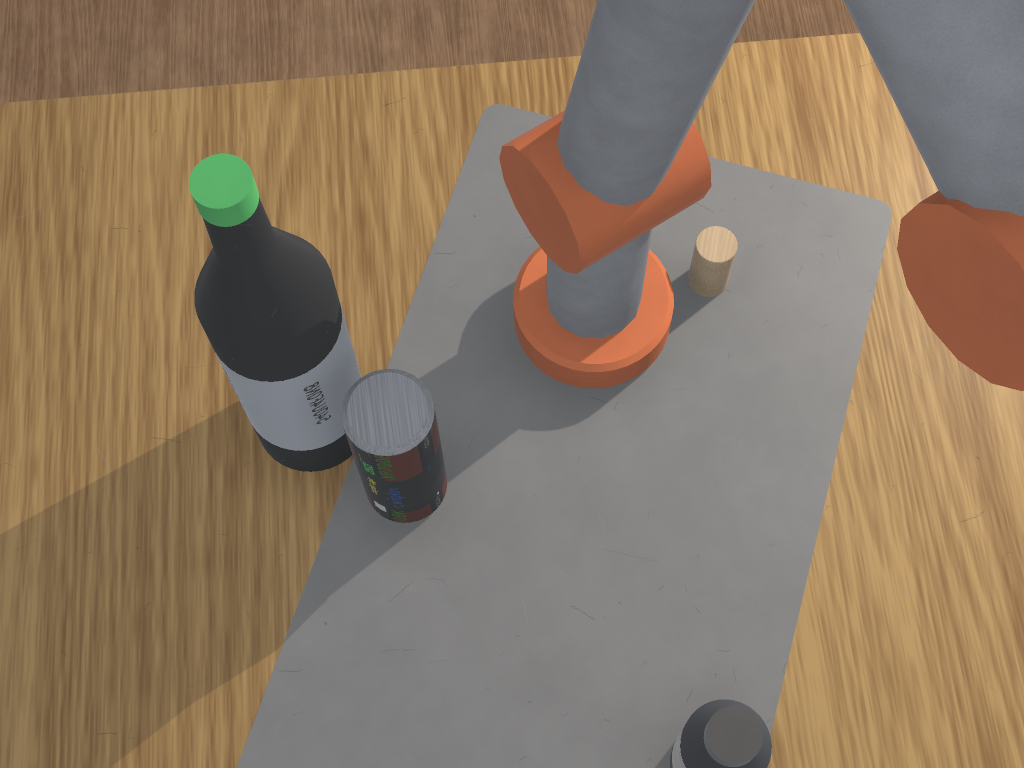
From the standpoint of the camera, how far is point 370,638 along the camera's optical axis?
87.7 cm

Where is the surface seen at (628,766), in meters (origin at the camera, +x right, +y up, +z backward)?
(0.070, -0.230, -0.844)

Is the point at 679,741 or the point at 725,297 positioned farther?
the point at 725,297

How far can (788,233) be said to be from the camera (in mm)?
985

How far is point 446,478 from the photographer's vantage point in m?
0.905

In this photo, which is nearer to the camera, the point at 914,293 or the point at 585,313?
the point at 914,293

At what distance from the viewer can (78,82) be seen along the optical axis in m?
2.084

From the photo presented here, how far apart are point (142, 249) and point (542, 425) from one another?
311mm

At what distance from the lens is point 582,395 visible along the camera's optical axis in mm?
939

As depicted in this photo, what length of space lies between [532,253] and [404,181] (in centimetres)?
12.3

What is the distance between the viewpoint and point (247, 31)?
2.116 meters

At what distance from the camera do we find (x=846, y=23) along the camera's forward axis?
6.910 feet

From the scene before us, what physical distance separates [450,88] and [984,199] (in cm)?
60.0

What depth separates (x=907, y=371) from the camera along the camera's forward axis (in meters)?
0.943

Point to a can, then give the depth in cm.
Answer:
(396, 444), 78.4 cm

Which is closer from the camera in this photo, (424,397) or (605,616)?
(424,397)

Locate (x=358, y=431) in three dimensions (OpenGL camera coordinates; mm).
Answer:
(-86, -27, -787)

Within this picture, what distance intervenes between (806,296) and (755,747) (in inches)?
13.60

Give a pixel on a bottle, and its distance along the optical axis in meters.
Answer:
(273,321), 0.735 meters
